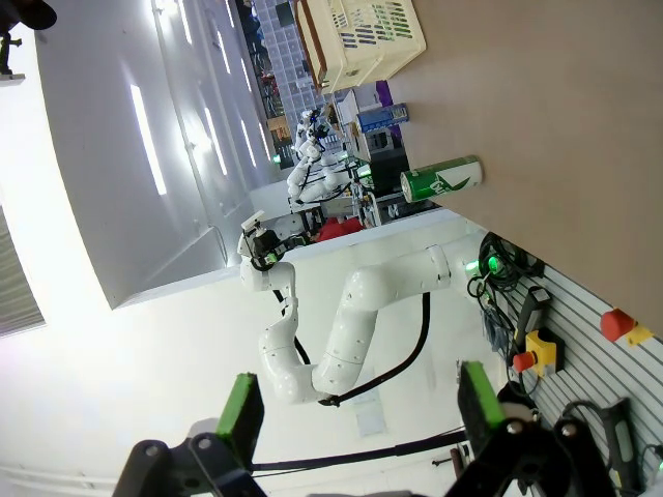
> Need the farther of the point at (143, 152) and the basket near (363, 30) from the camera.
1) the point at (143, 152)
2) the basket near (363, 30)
1) the point at (143, 152)
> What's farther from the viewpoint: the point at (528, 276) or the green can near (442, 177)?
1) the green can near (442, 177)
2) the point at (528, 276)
2) the point at (528, 276)
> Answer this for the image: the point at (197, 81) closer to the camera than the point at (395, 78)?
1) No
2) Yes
1) No
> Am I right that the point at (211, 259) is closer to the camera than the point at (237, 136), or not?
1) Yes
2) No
1) Yes
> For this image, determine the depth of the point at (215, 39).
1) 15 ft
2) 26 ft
1) 15 ft
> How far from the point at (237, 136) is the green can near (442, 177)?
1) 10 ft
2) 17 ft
2) 17 ft
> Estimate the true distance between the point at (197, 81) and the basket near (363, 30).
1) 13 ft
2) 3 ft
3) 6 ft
1) 13 ft
